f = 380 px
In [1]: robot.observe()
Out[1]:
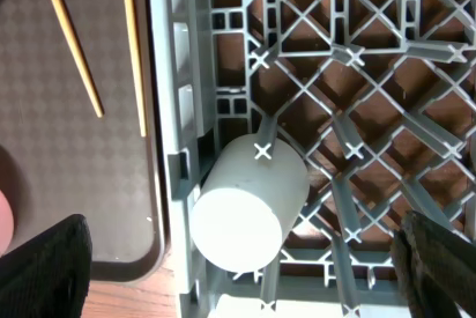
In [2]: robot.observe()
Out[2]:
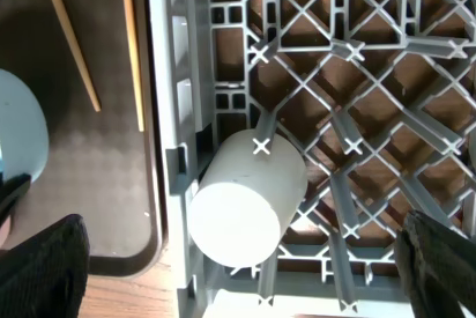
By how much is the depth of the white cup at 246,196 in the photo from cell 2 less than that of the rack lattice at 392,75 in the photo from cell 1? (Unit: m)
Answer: 0.064 m
